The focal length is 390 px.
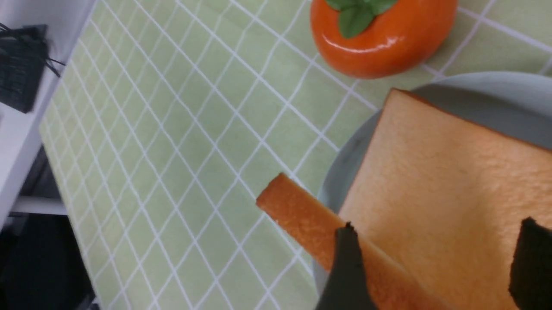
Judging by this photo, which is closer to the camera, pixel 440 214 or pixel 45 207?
pixel 440 214

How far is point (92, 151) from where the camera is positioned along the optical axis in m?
0.563

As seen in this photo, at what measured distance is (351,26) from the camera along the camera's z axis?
0.751 ft

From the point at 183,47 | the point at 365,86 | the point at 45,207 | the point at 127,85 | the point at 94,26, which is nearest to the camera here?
the point at 365,86

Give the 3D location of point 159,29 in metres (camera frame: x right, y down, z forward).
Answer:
(-0.159, -0.170, 0.501)

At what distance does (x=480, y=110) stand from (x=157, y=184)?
0.335 m

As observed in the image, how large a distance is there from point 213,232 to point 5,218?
0.782 metres

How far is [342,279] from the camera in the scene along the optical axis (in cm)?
8.6

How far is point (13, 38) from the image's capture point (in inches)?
32.60

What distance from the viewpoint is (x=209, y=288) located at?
349 mm

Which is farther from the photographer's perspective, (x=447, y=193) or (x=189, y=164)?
(x=189, y=164)

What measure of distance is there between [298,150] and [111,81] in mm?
378

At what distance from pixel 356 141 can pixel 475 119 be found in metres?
0.071

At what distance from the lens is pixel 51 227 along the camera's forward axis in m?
1.376

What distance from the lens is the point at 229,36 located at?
39.9cm

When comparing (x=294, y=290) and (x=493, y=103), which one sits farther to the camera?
(x=294, y=290)

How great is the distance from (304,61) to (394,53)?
4.49 inches

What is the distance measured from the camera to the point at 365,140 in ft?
0.833

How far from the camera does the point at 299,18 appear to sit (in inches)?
13.23

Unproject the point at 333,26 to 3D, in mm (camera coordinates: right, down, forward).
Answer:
(30, -82, 238)

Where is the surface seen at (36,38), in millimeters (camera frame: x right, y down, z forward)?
(-558, -279, 884)

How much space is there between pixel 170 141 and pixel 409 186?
29.8 centimetres

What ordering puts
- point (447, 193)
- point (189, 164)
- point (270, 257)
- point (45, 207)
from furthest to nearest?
point (45, 207)
point (189, 164)
point (270, 257)
point (447, 193)
